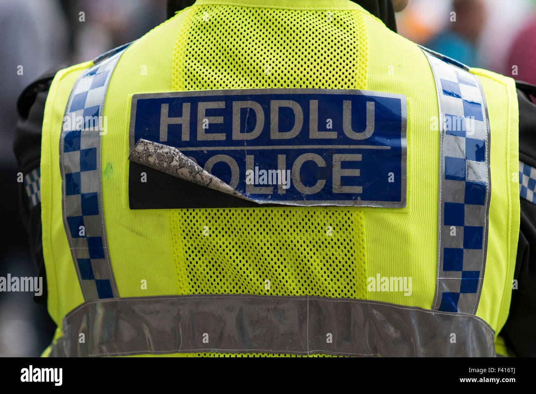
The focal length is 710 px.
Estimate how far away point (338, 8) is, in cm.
76.0
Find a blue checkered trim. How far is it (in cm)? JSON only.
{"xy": [461, 185], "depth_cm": 71.4}
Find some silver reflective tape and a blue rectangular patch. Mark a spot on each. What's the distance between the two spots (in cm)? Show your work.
Silver reflective tape: at (267, 327), depth ~ 72.8 cm
Blue rectangular patch: at (286, 142), depth ~ 71.4 cm
Offset in the image plane ~ 19.0 cm
Depth offset = 72.8 - 71.4 = 1.4 cm
Straight-line distance = sqrt(offset in the image plane**2 + depth offset**2) = sqrt(19.0**2 + 1.4**2) = 19.1 cm
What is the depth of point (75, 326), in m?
0.775
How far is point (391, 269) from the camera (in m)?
0.707
